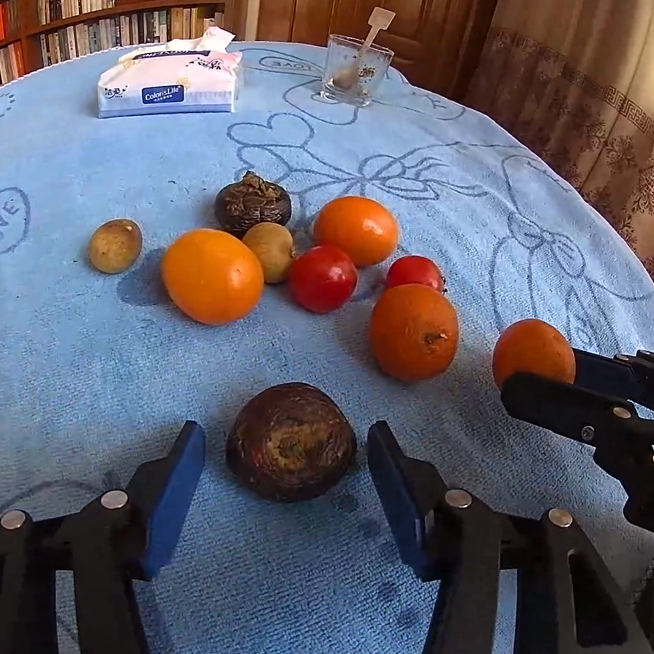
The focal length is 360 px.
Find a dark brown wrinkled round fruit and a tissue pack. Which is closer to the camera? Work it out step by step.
Dark brown wrinkled round fruit: at (292, 442), depth ≈ 10.7 cm
Tissue pack: at (177, 76), depth ≈ 23.7 cm
Compare the depths: 10.7 < 23.7
Closer to the camera: dark brown wrinkled round fruit
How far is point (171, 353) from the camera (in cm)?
14.1
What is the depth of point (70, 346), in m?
0.136
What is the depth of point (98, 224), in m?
0.179
